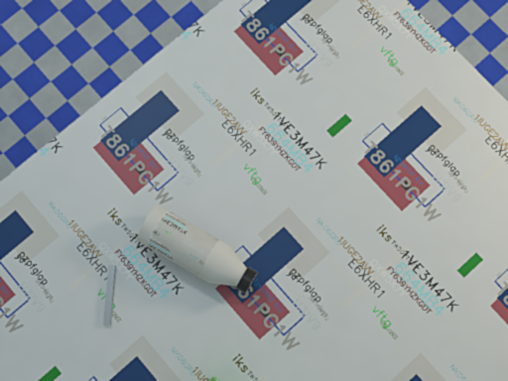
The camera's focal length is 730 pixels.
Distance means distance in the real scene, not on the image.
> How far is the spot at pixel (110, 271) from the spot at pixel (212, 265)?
14 centimetres
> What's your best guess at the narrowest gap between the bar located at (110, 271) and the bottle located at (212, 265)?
4 centimetres
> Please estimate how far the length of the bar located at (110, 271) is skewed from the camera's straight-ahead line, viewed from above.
3°
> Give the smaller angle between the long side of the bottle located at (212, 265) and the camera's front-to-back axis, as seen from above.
60°
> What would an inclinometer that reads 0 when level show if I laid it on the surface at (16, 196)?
0°
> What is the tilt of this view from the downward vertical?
11°
